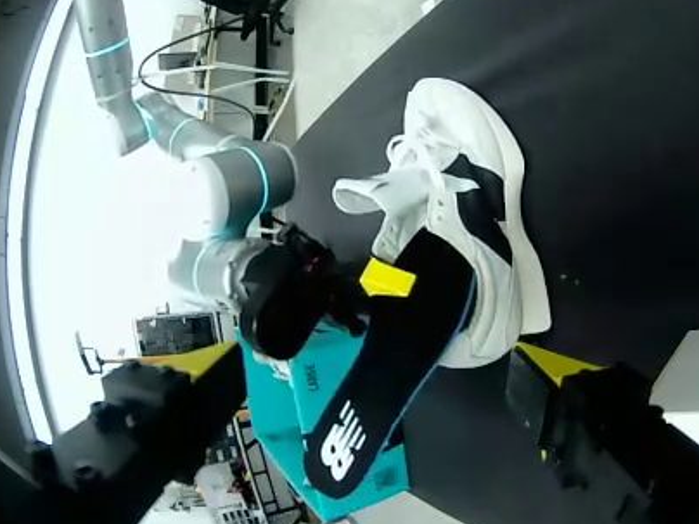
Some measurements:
Of the spot at (213, 47) and the spot at (367, 76), the one with the larger depth is the spot at (213, 47).
The camera sees the spot at (326, 95) at a depth of 91.3 inches.
From the viewpoint of this photo, the spot at (454, 70) is 14.4 inches away.
